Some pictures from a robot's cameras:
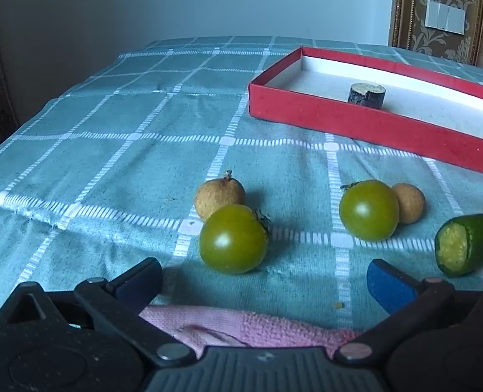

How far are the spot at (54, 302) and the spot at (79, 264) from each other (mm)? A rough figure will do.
about 84 mm
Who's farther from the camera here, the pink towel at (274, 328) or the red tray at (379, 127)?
the red tray
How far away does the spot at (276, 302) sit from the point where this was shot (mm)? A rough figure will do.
about 143 mm
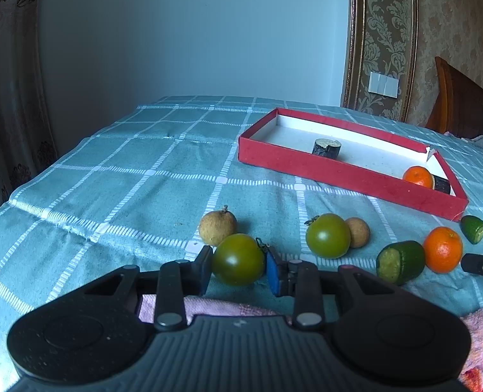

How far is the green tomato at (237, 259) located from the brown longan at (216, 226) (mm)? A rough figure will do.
about 50 mm
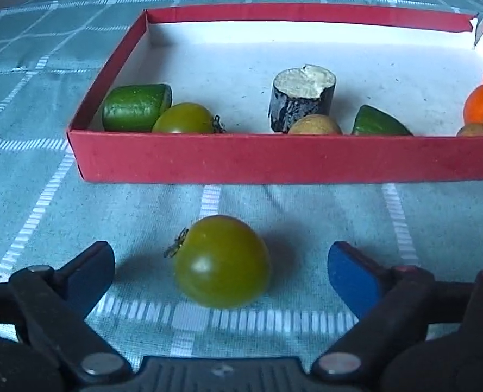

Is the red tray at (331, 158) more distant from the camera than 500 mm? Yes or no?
no
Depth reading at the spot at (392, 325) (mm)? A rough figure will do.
about 76 mm
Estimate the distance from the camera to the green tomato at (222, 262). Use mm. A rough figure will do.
about 135 mm
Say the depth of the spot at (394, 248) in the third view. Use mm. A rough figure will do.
about 171 mm
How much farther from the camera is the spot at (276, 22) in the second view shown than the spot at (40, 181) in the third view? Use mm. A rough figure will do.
492 mm
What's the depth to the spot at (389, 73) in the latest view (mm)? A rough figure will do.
about 289 mm
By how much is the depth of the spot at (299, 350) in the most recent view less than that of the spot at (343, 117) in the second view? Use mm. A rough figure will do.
420 mm
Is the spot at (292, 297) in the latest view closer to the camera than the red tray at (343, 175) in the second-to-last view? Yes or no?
yes
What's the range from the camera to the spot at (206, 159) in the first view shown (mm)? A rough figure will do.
about 246 mm
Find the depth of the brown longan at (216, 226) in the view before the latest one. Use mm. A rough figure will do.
about 174 mm
